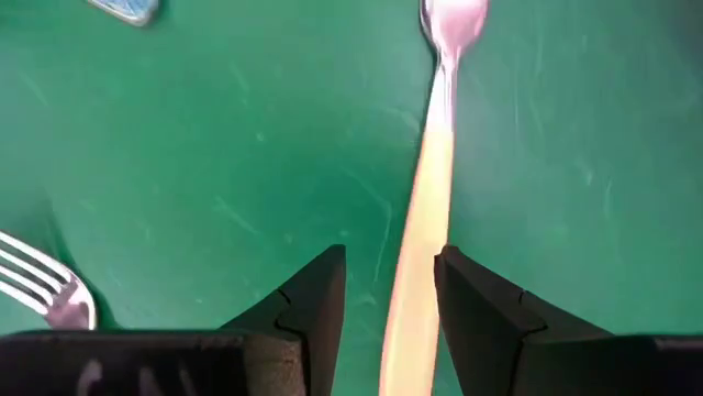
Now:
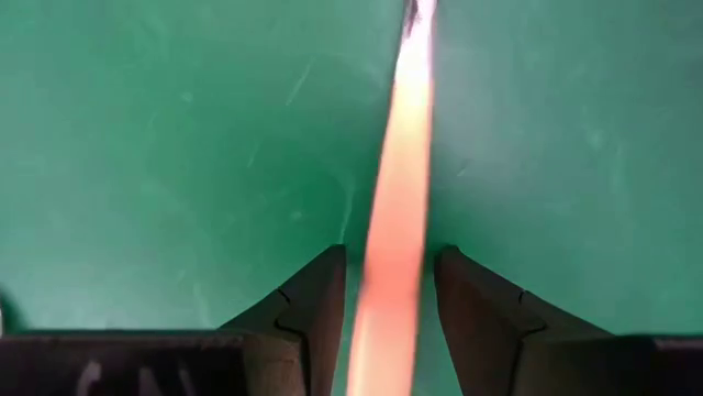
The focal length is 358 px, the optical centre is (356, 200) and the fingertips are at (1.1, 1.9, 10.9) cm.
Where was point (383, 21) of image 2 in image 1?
[418, 82]
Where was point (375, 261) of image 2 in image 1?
[406, 270]
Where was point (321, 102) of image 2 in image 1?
[368, 142]
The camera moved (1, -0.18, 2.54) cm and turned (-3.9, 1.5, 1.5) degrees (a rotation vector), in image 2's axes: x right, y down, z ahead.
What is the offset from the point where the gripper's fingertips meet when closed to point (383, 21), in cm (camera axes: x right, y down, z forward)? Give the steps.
In image 1: (418, 82)
Lens distortion: small
Corrected for the turn = (418, 82) rotated by (3.9, -1.5, -1.5) degrees = (406, 53)
Shift in y = 53 - 21 = 32 px
Pixels from centre = 53 - 200 = -147 px
Depth = (focal length * move down - pixels from centre * move ahead) / shift = (358 * (-0.18) - (-147) * 2.54) / 32 = (-64.44 - (-373.38)) / 32 = 308.94 / 32 = 9.7 cm
Right of the camera = (x - centre x) * depth / focal length = (383 - 356) * 9.7 / 358 = 0.7 cm
Down from the camera = (y - centre y) * depth / focal length = (21 - 200) * 9.7 / 358 = -4.8 cm
From the fingertips = (right, down, depth) - fingertips = (0.7, -4.8, 9.7) - (1.1, 1.9, 10.9) = (-0.4, -6.7, -1.2) cm
If I closed now, would that point be between the fingertips? no
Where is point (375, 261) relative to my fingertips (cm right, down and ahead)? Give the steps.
In image 1: (406, 270)
Lens distortion: small, but the parallax is too slight for a reliable depth
Depth by eye ~ 10.5 cm
Right of the camera = (x - centre x) * depth / focal length = (375 - 356) * 10.5 / 358 = 0.6 cm
Down from the camera = (y - centre y) * depth / focal length = (261 - 200) * 10.5 / 358 = 1.8 cm
From the fingertips = (right, down, depth) - fingertips = (0.6, 1.8, 10.5) - (1.1, 1.9, 10.9) = (-0.5, -0.1, -0.4) cm
If I closed now, would that point be between the fingertips? yes
